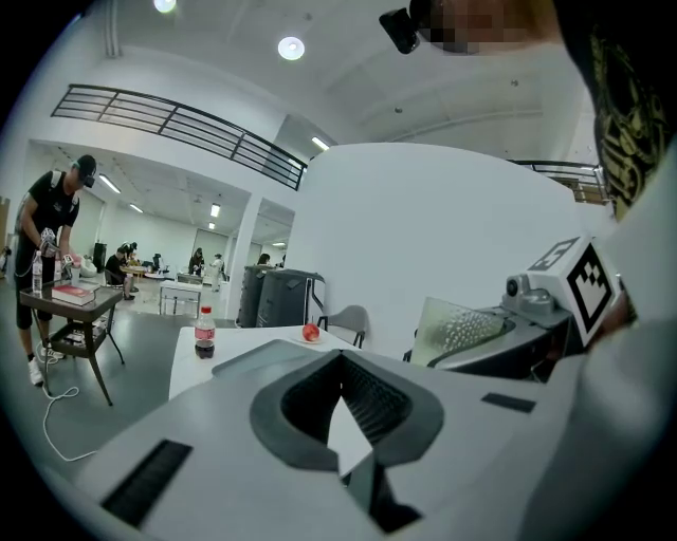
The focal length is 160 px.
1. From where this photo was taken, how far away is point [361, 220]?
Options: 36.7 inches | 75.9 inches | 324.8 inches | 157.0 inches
75.9 inches
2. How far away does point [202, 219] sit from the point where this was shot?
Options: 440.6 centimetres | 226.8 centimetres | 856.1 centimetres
440.6 centimetres
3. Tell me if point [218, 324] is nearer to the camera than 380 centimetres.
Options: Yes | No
Yes
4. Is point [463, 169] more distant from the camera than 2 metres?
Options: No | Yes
No
